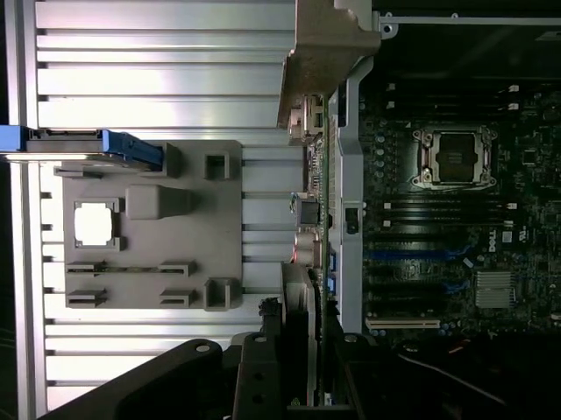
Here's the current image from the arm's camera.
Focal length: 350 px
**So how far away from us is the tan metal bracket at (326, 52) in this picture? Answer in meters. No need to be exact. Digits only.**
0.11

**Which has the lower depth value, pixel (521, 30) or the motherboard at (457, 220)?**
pixel (521, 30)

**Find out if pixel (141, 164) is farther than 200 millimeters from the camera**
Yep

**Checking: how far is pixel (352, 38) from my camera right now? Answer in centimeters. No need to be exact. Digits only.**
10

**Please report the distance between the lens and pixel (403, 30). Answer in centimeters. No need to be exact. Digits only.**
27

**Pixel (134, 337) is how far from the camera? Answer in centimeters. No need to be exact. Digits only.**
44

